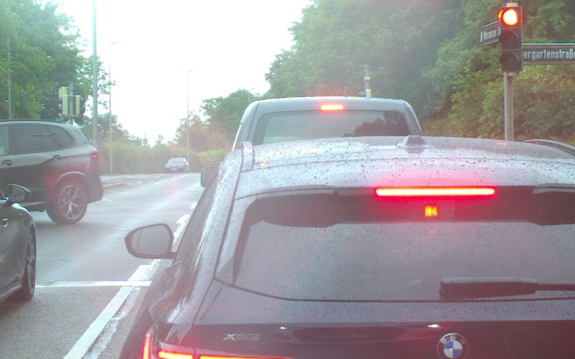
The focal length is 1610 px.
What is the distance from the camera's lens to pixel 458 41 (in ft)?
209

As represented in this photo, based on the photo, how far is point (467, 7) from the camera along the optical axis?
6844cm

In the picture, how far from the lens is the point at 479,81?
2194 inches

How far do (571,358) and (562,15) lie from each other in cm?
5438

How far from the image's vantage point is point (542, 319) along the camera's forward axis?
4188mm

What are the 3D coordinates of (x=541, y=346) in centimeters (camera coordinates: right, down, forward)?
(66, 43, 417)

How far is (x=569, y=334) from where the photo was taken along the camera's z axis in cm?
418

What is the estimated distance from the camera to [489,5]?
60462mm

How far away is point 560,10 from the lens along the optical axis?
5740 centimetres

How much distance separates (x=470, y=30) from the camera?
63.9m

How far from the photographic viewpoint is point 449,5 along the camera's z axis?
215ft

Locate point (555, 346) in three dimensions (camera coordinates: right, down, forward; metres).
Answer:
(0.69, 0.43, 4.17)

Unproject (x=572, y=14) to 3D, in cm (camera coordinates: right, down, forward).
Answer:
(1017, -584, 5721)
